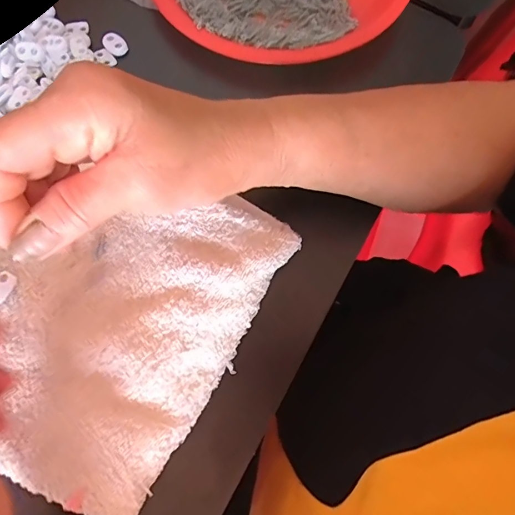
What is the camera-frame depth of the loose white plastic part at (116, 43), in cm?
33.9
